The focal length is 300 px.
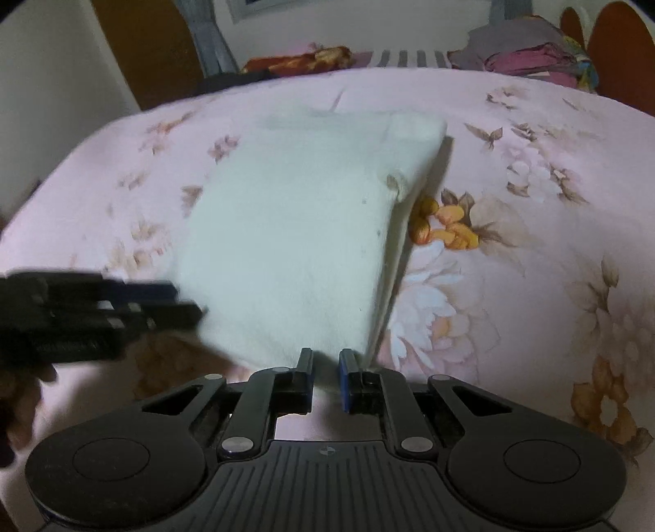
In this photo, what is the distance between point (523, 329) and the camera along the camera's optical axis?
0.163 meters

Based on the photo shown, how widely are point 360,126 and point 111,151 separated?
604 millimetres

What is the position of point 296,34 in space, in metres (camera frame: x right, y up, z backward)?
(-0.211, 1.605, -1.479)

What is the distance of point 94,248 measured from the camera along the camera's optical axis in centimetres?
31.0

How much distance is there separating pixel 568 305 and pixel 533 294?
30 mm

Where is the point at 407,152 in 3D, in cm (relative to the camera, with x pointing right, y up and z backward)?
(5.8, 9.8, -20.9)

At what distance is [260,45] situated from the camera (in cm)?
156.4

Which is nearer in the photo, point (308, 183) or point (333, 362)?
point (333, 362)

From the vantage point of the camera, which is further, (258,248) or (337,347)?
(258,248)

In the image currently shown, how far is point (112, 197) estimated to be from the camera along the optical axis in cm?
37.8

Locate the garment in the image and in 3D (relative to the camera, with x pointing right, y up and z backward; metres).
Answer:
(294, 245), at (-0.021, 0.022, -0.180)

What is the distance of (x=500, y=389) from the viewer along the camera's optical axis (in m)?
0.148

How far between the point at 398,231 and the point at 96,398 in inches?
10.67

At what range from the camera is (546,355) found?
5.89 inches

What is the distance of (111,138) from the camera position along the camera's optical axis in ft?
1.909

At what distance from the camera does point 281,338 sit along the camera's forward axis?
0.158 metres

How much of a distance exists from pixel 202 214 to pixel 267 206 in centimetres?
8.3

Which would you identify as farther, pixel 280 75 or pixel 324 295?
pixel 280 75
